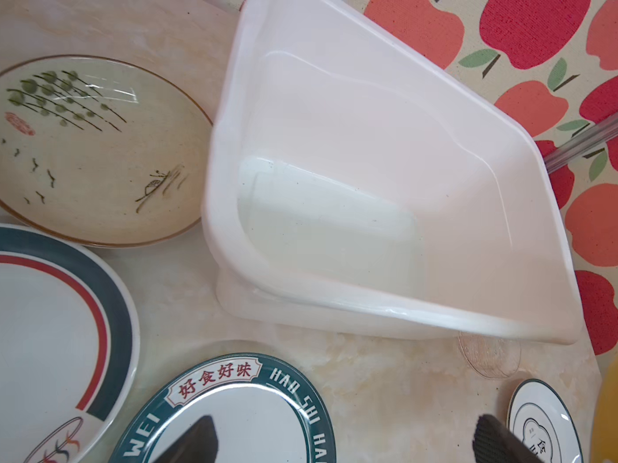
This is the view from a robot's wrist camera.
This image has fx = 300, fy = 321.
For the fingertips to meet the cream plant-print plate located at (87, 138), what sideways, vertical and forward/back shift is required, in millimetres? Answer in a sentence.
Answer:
The TCP reaches the cream plant-print plate located at (87, 138) after a tool-frame translation of 238 mm to the left, 58 mm up and 226 mm forward.
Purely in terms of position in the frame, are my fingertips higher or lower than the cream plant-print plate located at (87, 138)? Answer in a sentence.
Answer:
In the frame, the fingertips appear lower than the cream plant-print plate located at (87, 138).
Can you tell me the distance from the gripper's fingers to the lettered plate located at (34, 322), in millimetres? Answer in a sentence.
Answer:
The distance separating the lettered plate located at (34, 322) from the fingertips is 260 mm.
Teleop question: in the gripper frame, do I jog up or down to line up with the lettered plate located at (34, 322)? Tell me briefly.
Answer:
You'd move down.
